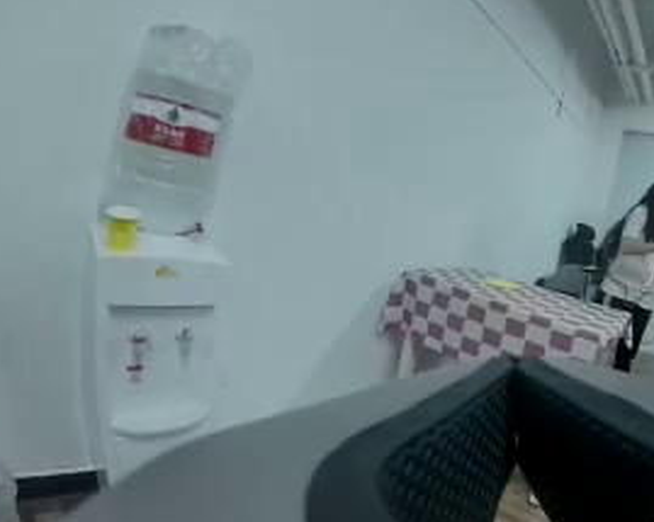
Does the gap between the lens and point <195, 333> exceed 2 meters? no
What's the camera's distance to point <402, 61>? 1.35 meters
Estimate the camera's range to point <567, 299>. 1.45 meters
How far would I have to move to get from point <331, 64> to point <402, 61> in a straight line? 0.34 meters
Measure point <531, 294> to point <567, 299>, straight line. 0.20 meters
